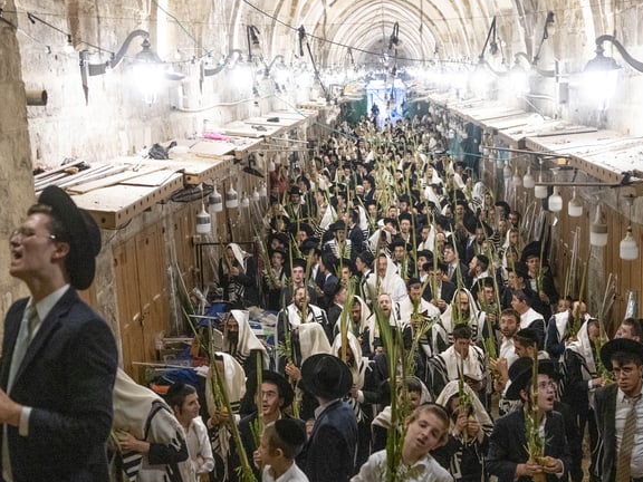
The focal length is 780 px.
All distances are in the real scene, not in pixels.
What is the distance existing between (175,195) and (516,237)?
644 cm

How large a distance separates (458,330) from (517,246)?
23.6ft

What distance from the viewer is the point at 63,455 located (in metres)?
2.47

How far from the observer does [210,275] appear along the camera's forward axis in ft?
44.2

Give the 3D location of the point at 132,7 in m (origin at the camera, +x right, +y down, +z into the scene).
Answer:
(-2.46, -3.06, 10.31)

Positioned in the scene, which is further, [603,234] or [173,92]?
[173,92]

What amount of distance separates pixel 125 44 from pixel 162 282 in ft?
11.1

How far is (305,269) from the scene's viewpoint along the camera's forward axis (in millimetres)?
9793

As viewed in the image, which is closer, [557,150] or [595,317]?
[595,317]

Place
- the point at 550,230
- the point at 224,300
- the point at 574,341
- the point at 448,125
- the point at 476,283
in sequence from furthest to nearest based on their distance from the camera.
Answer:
the point at 448,125 > the point at 550,230 > the point at 224,300 > the point at 476,283 > the point at 574,341

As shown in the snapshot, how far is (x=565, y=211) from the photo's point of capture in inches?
555

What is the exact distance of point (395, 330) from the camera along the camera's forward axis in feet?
16.0

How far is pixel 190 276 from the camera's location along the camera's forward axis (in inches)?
500

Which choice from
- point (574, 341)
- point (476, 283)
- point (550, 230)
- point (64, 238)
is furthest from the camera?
point (550, 230)

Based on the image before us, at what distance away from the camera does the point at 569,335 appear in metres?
7.17

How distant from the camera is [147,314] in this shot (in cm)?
986

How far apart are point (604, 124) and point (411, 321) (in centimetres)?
603

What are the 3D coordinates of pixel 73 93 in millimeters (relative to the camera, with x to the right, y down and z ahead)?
(-2624, -1568, 8389)

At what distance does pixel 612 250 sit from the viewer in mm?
11201

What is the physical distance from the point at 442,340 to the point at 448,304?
27.7 inches

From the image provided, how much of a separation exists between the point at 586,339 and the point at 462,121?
58.1 feet

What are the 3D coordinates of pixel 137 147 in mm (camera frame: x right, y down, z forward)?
(-2466, -1257, 10643)
